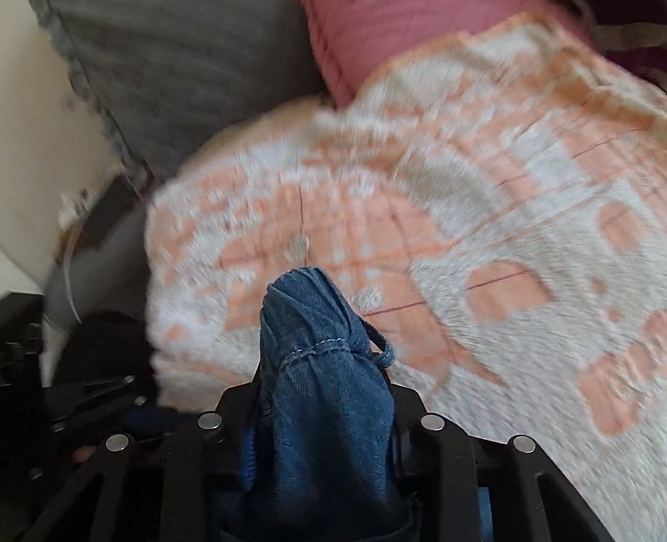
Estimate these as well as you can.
How far off is the pink pillow seen at (394, 25) from whoever took this picture?

12.3 inches

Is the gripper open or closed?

Partly open, around some fabric

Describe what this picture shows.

A black gripper holds up some blue denim fabric in front of an orange and white patterned cloth, with grey and pink cushions behind it.

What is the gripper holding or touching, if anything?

It is holding a bunched-up piece of blue denim.

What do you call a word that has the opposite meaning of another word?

A word with the opposite meaning is called an antonym.

